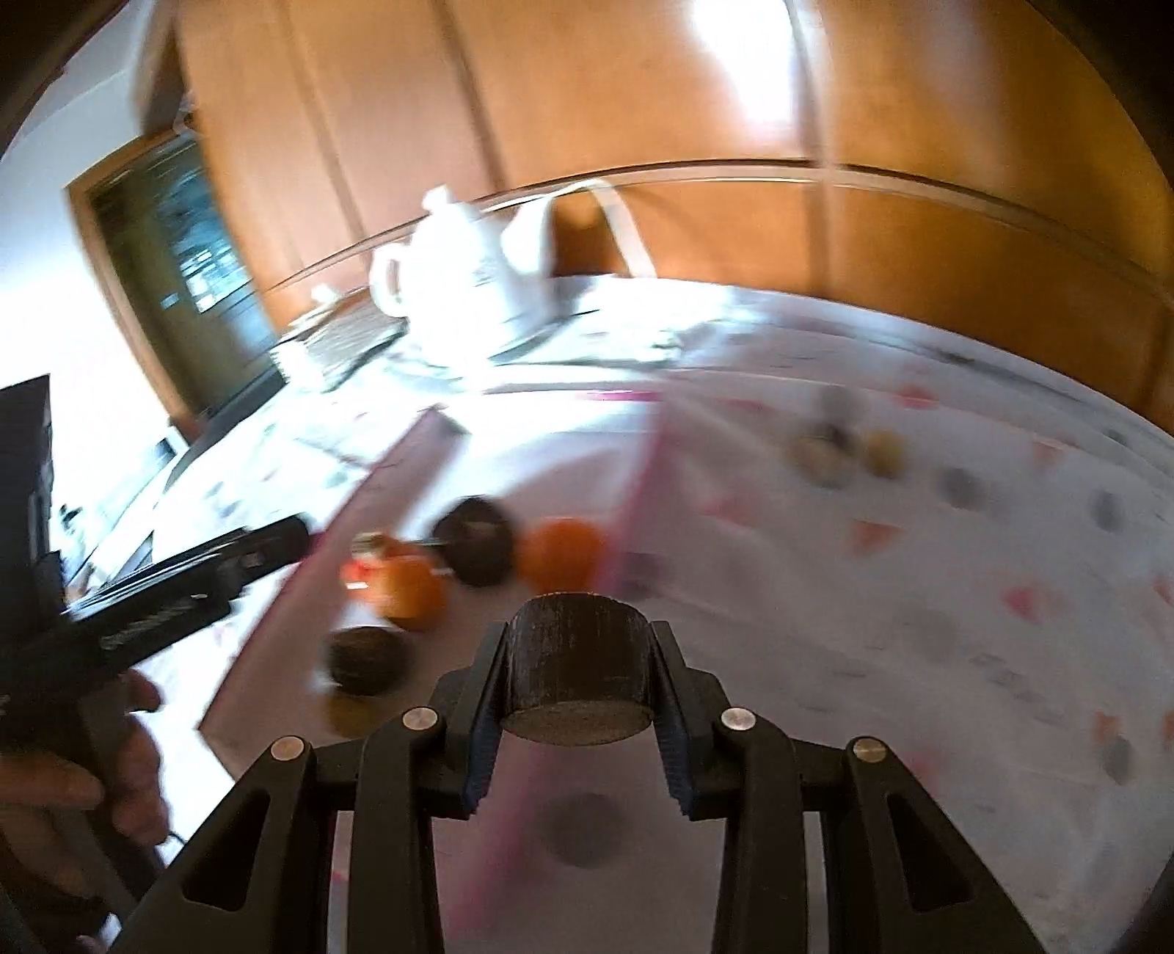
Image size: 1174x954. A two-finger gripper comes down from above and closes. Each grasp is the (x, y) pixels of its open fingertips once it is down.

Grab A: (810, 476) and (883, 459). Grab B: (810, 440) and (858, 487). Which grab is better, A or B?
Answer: B

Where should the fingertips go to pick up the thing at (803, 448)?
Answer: [[779, 464], [855, 448]]

